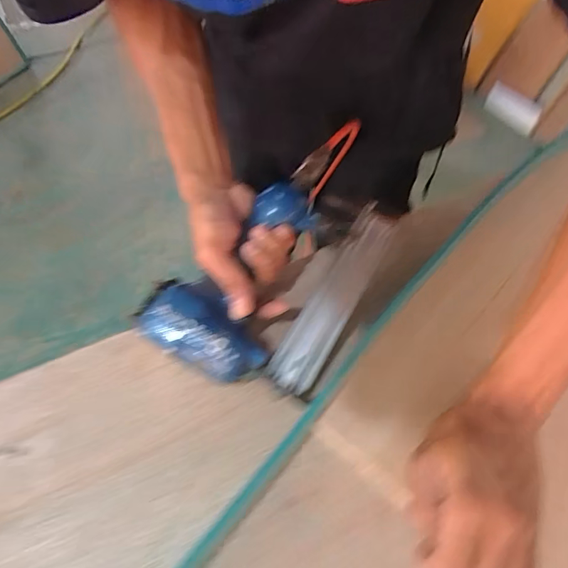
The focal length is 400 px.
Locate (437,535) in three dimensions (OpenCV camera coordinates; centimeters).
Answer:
(10.3, 16.9, 26.7)

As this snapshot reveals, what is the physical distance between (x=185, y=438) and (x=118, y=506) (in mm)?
71

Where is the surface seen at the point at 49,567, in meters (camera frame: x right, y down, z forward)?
(-0.177, 0.214, 0.302)

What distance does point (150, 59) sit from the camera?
389 millimetres

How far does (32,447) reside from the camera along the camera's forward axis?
0.345 metres

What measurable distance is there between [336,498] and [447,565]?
0.300 feet

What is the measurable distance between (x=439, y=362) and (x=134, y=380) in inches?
11.42

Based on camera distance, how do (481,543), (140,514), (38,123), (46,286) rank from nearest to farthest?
(481,543) < (140,514) < (46,286) < (38,123)

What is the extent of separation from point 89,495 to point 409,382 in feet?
0.958

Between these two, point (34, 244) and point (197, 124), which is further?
point (34, 244)

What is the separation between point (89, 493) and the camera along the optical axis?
1.085 ft

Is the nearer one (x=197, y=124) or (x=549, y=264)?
(x=549, y=264)

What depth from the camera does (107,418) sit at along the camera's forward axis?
0.362 metres

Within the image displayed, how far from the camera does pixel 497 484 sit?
0.263 metres

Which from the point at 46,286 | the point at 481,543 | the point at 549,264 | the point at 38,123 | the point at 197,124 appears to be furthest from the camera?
the point at 38,123

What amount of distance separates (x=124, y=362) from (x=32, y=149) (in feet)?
6.096

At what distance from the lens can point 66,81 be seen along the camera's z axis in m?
1.939

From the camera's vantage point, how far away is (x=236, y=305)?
348 mm

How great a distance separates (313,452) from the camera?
340 millimetres

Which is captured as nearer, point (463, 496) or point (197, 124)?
point (463, 496)

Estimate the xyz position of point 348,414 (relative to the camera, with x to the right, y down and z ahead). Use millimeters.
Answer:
(57, 116, 354)

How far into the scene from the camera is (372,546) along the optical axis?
30.5 centimetres

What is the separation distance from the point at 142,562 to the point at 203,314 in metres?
0.194
